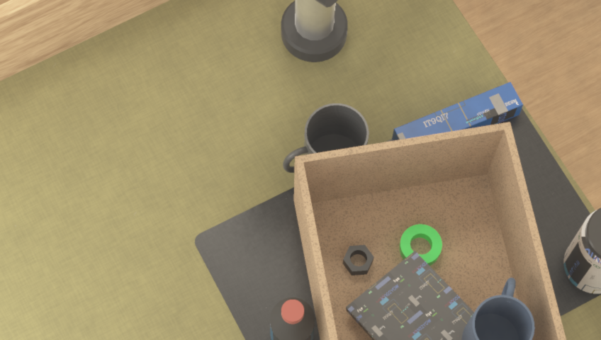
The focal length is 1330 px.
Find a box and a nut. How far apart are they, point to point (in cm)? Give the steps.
Box: at (466, 114), depth ≈ 197.1 cm
Nut: at (362, 252), depth ≈ 191.2 cm
Gap across the image ≈ 25.5 cm
Depth gap = 197.1 - 191.2 = 5.9 cm
Total distance = √(gap across the image² + depth gap²) = √(25.5² + 5.9²) = 26.2 cm
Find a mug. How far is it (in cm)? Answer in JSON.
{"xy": [501, 318], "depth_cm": 182.8}
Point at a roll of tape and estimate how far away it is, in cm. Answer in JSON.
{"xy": [425, 234], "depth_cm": 191.9}
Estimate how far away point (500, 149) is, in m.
1.864
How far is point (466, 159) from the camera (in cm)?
189.8
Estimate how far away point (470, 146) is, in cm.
185.6
